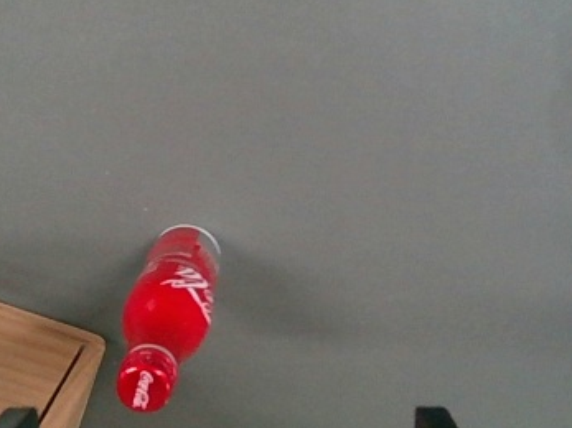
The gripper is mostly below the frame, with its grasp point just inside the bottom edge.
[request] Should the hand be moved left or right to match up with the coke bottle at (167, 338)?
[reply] Left
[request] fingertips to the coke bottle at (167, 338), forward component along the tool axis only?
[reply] 7.7 in
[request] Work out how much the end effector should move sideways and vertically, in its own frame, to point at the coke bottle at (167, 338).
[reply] Left: 1.7 in, down: 1.9 in
